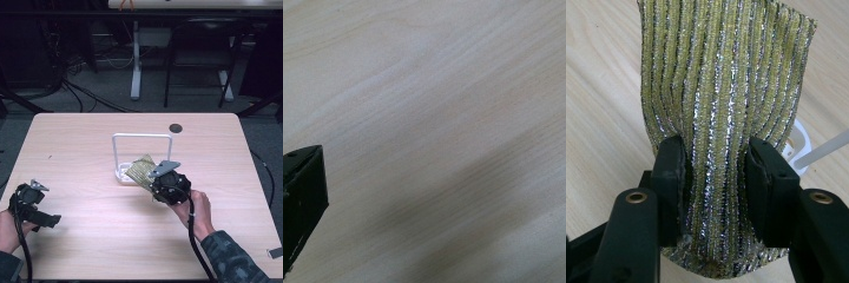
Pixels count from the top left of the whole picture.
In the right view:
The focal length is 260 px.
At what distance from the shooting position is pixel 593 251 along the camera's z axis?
65 millimetres

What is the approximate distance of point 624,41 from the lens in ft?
0.771

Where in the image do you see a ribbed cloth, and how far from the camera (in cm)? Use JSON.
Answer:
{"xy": [724, 89], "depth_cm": 9.1}

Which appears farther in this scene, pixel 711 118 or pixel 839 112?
pixel 839 112

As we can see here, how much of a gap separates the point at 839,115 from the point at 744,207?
218 mm

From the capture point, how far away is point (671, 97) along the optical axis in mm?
96

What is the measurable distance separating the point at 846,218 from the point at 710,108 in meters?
0.052

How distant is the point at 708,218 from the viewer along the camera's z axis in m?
0.090

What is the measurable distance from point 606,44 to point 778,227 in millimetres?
221

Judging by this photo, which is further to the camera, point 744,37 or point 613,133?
point 613,133

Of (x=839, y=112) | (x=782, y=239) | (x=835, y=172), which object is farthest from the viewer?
(x=839, y=112)

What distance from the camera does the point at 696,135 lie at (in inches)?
3.59

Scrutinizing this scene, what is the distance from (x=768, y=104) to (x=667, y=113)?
39 mm

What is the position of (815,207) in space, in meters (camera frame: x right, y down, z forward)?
(0.028, 0.017, 0.069)

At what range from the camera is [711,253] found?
0.091m

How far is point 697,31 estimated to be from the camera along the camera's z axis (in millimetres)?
90

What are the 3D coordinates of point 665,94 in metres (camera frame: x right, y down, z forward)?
(-0.016, -0.018, 0.097)

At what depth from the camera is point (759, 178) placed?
80 millimetres
